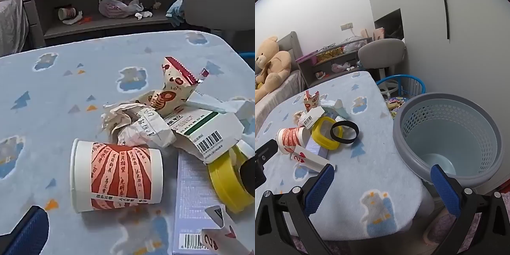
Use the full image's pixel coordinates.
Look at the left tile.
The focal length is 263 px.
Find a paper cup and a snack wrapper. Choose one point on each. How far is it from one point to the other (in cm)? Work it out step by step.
Paper cup: at (115, 175), depth ≈ 21.9 cm
Snack wrapper: at (174, 88), depth ≈ 24.8 cm
Offset in the image plane ≈ 9.6 cm
Depth offset = 24.8 - 21.9 = 2.9 cm
Total distance = sqrt(offset in the image plane^2 + depth offset^2) = sqrt(9.6^2 + 2.9^2) = 10.0 cm
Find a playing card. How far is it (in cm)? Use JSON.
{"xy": [226, 239], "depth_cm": 16.7}
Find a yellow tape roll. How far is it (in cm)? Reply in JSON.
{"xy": [226, 183], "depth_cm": 21.1}
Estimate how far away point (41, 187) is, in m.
0.278
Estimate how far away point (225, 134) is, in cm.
21.2
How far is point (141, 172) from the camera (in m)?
0.224
